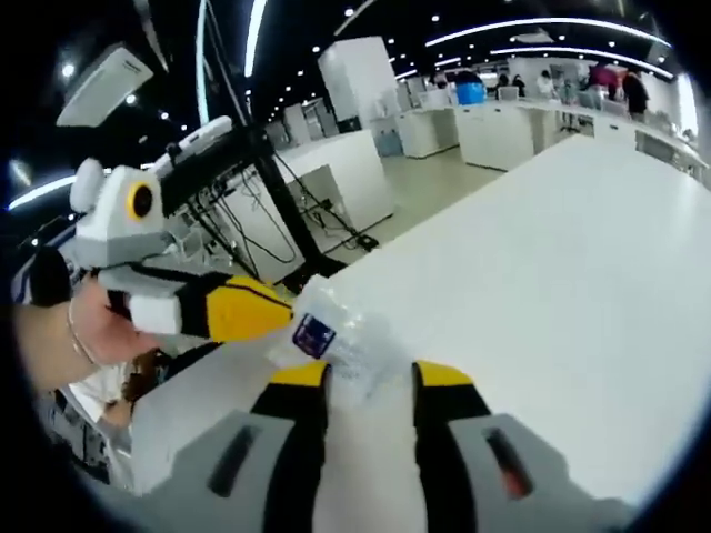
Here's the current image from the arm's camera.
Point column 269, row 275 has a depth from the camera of 1.6 m.
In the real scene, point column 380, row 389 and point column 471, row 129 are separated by 2.7 m, point to point.
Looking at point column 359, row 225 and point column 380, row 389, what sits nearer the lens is point column 380, row 389.
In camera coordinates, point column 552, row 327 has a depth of 0.1 m.
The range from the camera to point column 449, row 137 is 3.0 m.
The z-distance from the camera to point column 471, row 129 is 2.1 m.
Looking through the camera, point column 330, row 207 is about 1.9 m away.
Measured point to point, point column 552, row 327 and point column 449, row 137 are 3.6 m apart.
